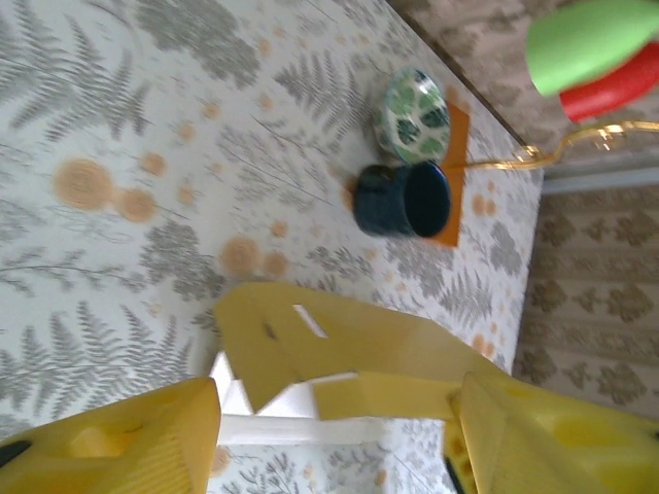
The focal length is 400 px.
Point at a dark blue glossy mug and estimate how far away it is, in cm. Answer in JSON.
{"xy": [402, 201], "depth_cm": 42.7}
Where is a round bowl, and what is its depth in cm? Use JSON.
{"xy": [410, 122], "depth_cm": 54.3}
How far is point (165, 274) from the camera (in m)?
0.354
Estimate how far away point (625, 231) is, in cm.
74.1
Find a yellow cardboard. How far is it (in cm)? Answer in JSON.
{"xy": [406, 364], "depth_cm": 27.9}
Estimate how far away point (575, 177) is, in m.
0.823
